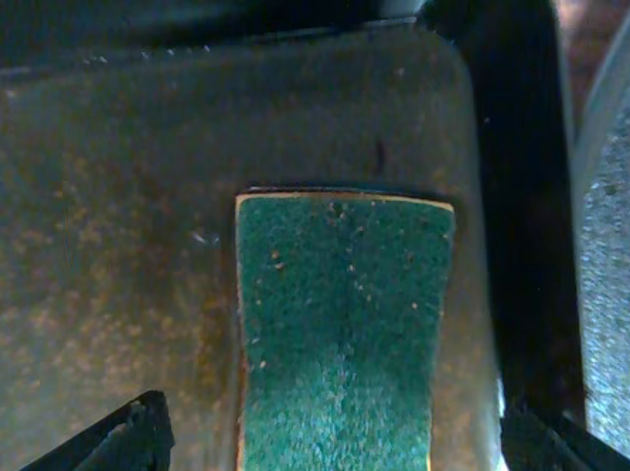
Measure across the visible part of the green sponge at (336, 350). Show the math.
Actual size ≈ 4.6 cm
Edges: (245, 350), (435, 350)
Size in pixels = 435 − 245 = 190 px
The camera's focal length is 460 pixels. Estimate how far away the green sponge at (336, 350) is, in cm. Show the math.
Distance = focal length × actual size / size in pixels = 460 × 4.6 / 190 = 11.1 cm
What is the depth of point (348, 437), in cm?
11.2
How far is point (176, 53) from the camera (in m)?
0.130
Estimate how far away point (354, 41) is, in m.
0.133
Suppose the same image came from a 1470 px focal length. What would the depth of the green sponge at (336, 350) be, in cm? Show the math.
Distance = focal length × actual size / size in pixels = 1470 × 4.6 / 190 = 35.6 cm
